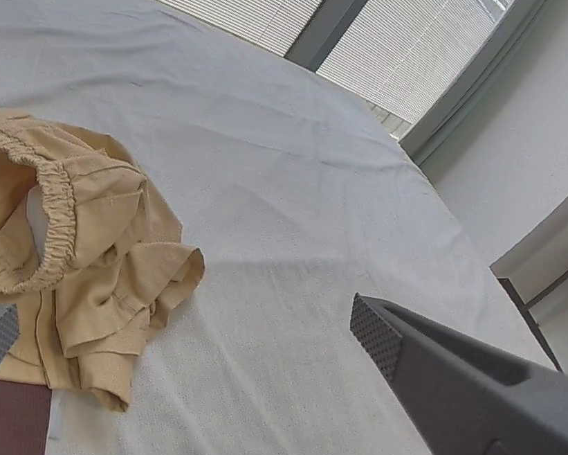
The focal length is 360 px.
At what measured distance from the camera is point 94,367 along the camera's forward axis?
0.842 feet

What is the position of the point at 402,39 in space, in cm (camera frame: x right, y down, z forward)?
(62.9, -87.3, 163.0)

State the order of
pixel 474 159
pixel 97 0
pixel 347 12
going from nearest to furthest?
pixel 97 0
pixel 347 12
pixel 474 159

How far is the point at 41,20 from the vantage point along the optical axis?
49.4cm

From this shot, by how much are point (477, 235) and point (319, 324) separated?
6.083 feet

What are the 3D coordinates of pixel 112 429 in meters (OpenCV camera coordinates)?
(-0.131, 0.181, 0.275)

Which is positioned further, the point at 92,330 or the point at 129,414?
the point at 129,414

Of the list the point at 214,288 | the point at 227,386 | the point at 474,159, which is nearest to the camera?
the point at 227,386

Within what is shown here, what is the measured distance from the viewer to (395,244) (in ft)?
2.779

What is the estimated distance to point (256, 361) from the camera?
1.382 feet

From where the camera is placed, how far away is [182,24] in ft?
3.100

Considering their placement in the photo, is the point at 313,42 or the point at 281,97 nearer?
the point at 281,97

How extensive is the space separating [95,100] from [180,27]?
23.52 inches

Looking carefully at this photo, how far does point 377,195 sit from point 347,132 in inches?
12.58

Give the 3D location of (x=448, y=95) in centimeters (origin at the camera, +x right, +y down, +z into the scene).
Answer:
(96.4, -68.3, 193.5)

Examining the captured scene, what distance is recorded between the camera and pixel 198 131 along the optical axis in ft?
2.032

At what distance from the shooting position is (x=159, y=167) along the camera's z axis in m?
0.494

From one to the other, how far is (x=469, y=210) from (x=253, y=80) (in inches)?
64.38

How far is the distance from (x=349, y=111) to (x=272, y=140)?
2.421 ft

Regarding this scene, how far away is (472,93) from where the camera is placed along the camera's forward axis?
194.0cm

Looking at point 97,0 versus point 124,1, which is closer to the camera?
point 97,0

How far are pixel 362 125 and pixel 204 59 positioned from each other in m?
0.748

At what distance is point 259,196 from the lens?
61.6 cm
